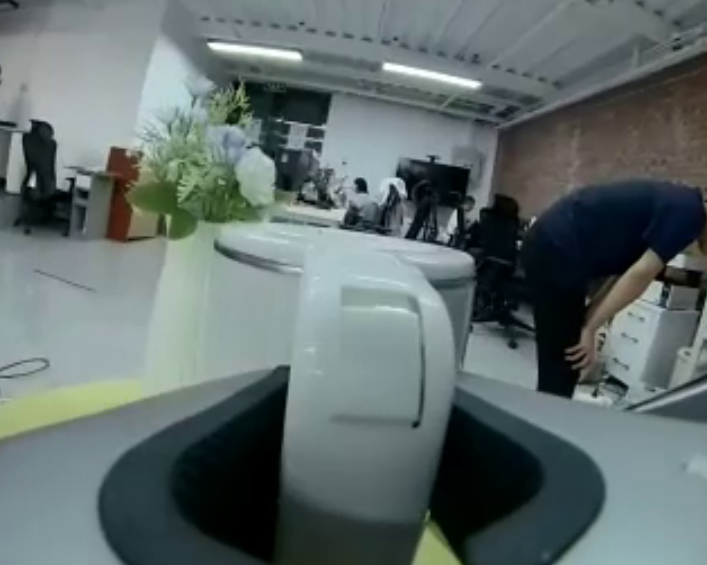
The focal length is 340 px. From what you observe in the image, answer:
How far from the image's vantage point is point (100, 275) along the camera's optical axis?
2.226 metres

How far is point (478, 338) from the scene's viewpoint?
102.70 inches

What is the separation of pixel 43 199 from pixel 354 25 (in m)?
3.813

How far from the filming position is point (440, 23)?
9.133 ft

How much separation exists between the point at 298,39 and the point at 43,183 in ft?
10.753

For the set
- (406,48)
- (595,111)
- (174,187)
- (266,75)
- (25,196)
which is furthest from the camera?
(266,75)

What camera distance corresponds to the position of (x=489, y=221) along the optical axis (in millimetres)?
2808

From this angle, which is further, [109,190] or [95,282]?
[109,190]

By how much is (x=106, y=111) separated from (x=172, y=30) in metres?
1.222

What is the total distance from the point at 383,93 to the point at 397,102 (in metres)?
0.282

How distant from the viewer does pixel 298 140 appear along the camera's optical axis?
4.420 meters

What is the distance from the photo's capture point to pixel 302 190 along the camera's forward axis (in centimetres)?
331.5

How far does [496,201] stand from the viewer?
278.1cm

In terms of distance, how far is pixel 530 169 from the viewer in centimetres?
418.3

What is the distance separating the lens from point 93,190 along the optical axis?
9.036ft

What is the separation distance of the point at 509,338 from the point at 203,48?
4.961 meters

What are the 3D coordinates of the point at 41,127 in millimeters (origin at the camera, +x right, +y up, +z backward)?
(-2971, 1319, -2271)

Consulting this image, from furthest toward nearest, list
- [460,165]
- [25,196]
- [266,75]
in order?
[460,165] > [266,75] > [25,196]

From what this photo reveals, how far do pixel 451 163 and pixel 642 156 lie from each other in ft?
8.628

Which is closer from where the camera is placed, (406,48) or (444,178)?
(406,48)

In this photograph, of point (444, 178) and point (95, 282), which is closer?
point (95, 282)

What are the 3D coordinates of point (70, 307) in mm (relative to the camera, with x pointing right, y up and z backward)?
(-1665, -220, -1695)

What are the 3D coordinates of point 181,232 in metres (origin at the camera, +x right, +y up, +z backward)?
(-0.137, 0.036, -0.250)
